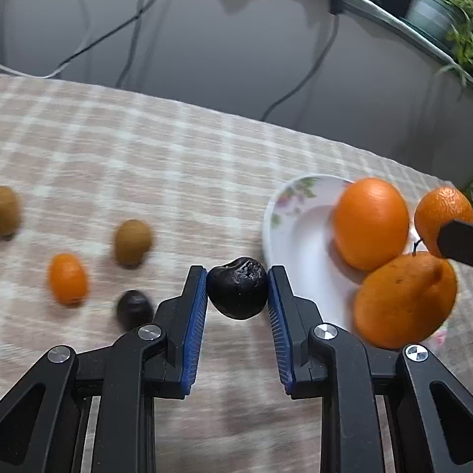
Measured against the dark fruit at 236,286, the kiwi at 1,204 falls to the left in the image.
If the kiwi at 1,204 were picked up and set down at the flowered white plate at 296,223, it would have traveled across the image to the right.
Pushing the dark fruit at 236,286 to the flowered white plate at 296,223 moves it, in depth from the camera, farther
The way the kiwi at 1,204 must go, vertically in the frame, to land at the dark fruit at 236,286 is down.
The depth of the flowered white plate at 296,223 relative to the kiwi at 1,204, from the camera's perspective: farther.
